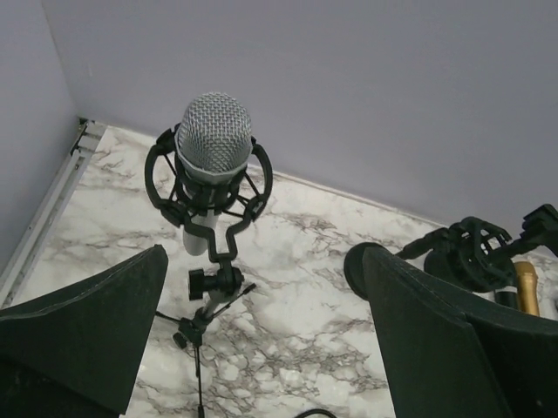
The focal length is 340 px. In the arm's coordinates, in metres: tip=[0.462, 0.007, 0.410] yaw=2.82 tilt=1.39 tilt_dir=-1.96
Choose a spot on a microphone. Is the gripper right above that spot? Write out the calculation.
Microphone: at (214, 134)
Where the gripper would land: (185, 354)
Gap right in the picture: about -0.027 m (as if seen from straight overhead; perspective puts the point's pixel right of the landing spot)
Gap up in the picture: about 0.082 m
Picture right, in the arm's axes = (cos(yaw), sin(yaw)) = (cos(2.82), sin(2.82)) = (-0.949, 0.316)
Picture up, in the arm's axes = (-sin(yaw), cos(yaw)) = (-0.316, -0.949)
Move = gap right * picture right + gap up * picture up = -0.027 * (-0.949, 0.316) + 0.082 * (-0.316, -0.949) = (0.000, -0.086) m
Target = tip + move = (0.462, 0.007) + (0.000, -0.086) = (0.462, -0.079) m
Distance to move = sqrt(0.000^2 + (-0.086)^2) = 0.086 m
Lined up (within 0.02 m)? 0.086 >= 0.02, so no
